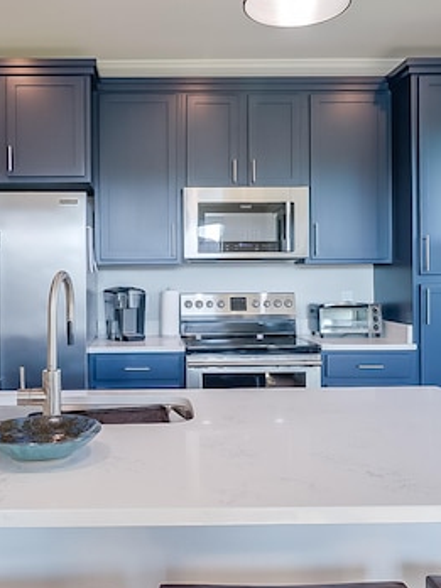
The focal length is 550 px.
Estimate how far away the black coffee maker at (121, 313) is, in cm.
336.1
